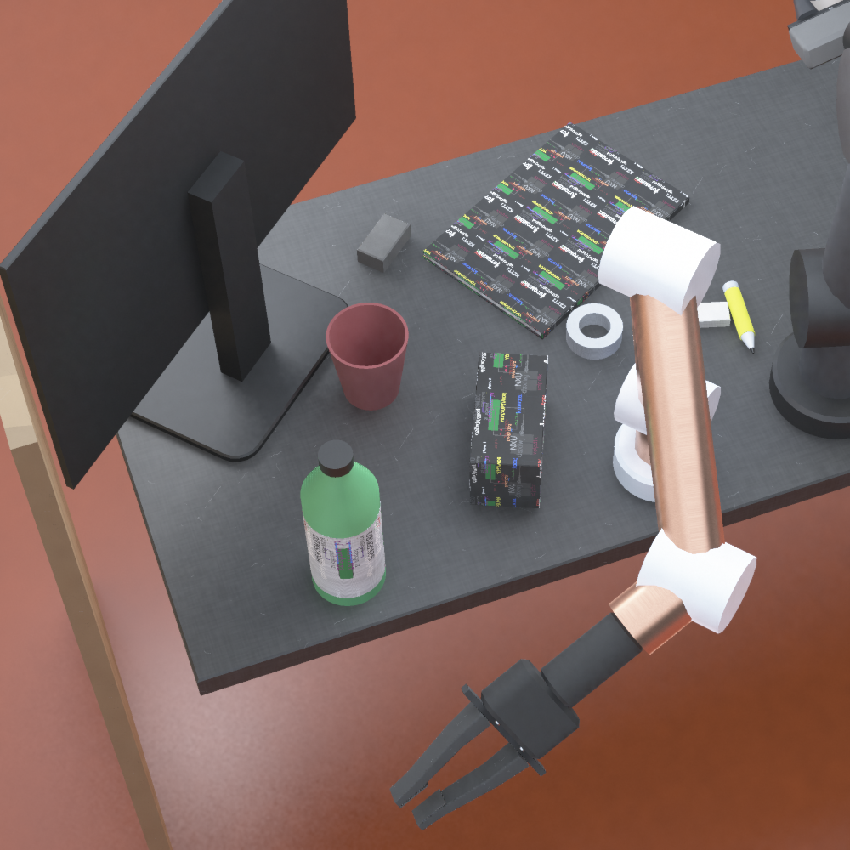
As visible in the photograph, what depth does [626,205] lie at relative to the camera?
214.6cm

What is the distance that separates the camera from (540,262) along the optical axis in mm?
2106

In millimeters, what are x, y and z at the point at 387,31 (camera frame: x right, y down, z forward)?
(-58, -608, 3184)

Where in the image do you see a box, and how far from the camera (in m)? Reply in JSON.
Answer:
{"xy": [508, 430], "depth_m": 1.913}

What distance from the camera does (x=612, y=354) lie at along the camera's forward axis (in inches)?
80.68

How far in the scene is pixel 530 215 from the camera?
7.027 feet

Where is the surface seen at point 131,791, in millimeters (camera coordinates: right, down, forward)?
(-279, 349, 1958)

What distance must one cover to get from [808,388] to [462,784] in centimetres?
54.9

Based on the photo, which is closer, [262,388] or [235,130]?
[235,130]

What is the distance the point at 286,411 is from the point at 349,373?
0.094 meters

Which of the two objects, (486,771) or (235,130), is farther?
(235,130)

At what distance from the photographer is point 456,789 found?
5.561ft

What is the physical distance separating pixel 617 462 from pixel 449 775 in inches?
26.46

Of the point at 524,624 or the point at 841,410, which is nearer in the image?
the point at 841,410

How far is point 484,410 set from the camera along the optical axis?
1.926 meters

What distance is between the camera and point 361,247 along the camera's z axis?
2108mm

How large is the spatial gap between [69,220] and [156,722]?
102.2cm

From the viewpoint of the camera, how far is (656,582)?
5.415ft
